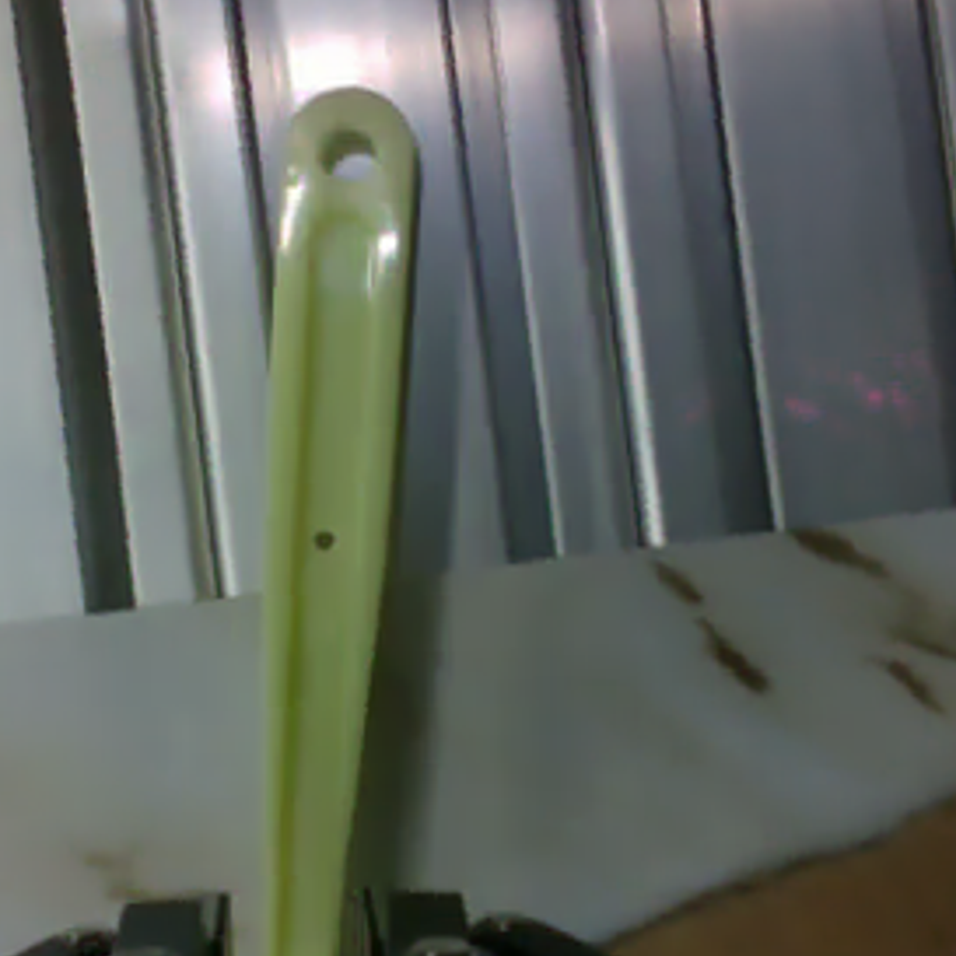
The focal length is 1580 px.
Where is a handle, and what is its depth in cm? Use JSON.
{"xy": [351, 152], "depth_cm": 29.1}
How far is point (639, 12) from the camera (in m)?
0.29
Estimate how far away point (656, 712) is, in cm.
28.8
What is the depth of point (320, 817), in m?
0.28
